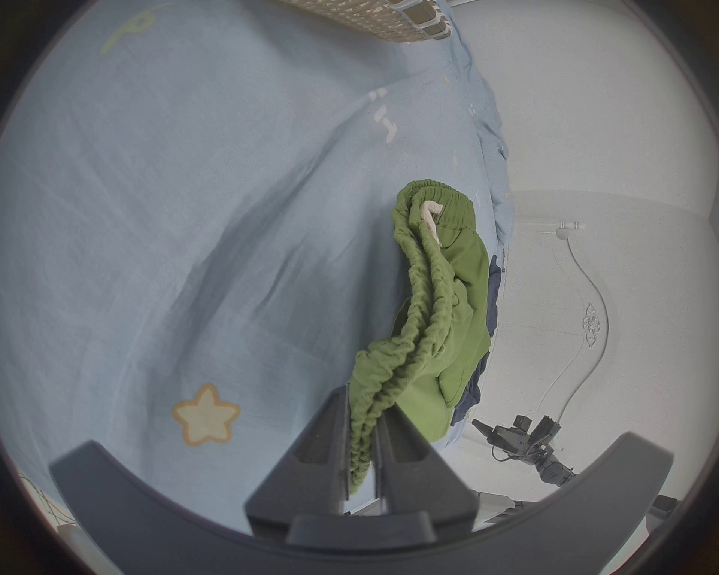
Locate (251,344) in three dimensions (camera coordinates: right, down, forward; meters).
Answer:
(-0.054, 0.029, 0.088)

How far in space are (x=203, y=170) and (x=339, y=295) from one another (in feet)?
0.34

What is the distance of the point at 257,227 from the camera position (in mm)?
84

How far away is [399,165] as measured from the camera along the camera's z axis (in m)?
0.16

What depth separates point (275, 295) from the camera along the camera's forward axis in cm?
9.6

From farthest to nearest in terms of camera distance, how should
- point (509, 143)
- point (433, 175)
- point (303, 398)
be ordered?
point (509, 143) → point (433, 175) → point (303, 398)

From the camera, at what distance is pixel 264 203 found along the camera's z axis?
0.09 meters

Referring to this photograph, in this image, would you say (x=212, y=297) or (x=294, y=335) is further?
(x=294, y=335)

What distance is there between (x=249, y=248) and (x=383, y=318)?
120 mm

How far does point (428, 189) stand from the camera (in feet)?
0.42

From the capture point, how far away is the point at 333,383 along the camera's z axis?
0.13 metres

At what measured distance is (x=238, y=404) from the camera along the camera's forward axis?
0.08 metres

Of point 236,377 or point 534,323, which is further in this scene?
point 534,323

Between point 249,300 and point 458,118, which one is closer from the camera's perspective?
point 249,300

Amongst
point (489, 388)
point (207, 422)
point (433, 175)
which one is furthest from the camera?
point (489, 388)

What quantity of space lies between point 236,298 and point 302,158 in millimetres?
82

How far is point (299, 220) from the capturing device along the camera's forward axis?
10.0 cm

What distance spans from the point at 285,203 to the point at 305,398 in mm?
119

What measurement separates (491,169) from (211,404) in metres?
0.83

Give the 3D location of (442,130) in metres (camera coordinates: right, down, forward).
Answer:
(0.130, -0.248, 0.240)

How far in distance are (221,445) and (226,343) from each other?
0.206 ft

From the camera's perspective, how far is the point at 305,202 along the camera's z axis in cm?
10.1

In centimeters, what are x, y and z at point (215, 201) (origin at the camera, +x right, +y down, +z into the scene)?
(-6.2, -3.7, 6.8)
